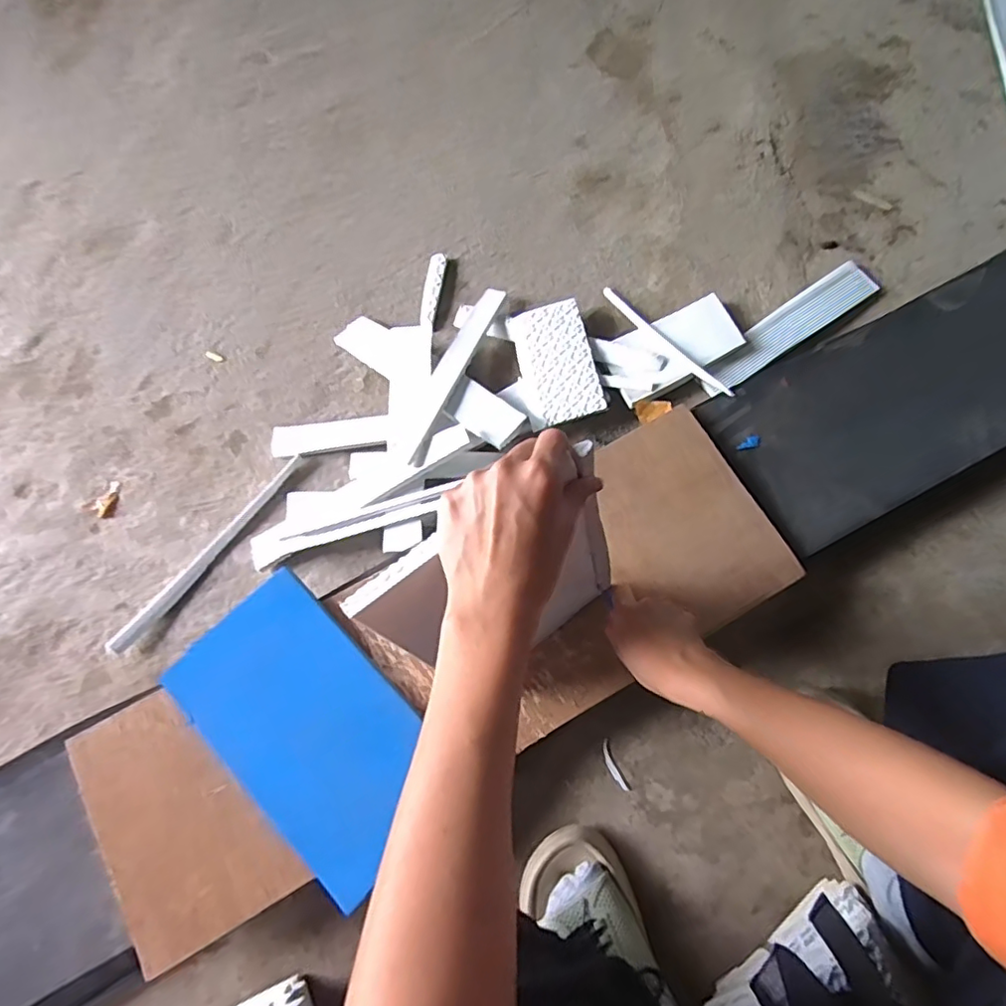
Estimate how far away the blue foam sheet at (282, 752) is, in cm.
56.2
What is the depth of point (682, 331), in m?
0.734
